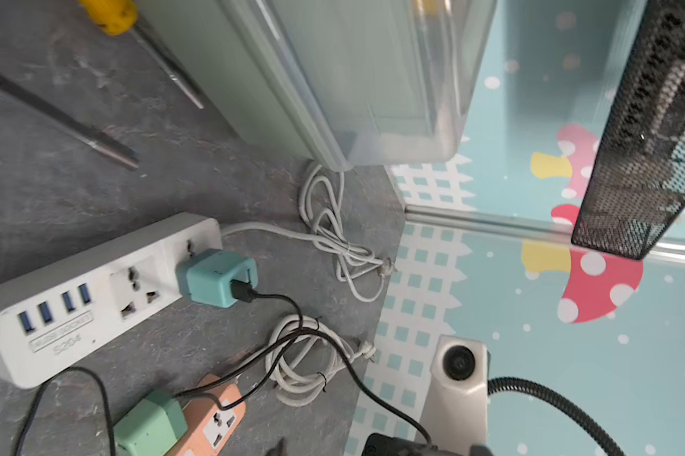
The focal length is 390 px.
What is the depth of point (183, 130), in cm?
32.0
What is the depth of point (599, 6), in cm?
41.7
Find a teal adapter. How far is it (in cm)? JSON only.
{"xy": [213, 279], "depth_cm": 28.2}
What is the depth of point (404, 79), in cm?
26.2
